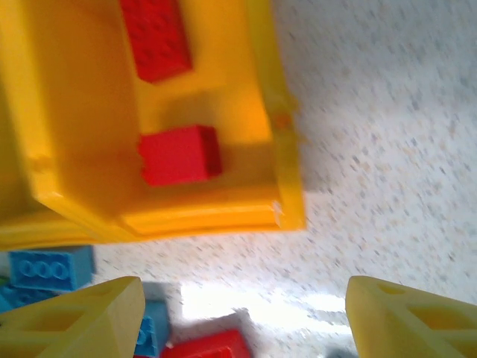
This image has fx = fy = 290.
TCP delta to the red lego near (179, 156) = 1.4 inches left, 0.4 inches up and 3.5 inches forward
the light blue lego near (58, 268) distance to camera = 8.8 inches
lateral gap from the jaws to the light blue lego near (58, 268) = 5.6 inches left
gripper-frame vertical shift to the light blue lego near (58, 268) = 3.4 inches down
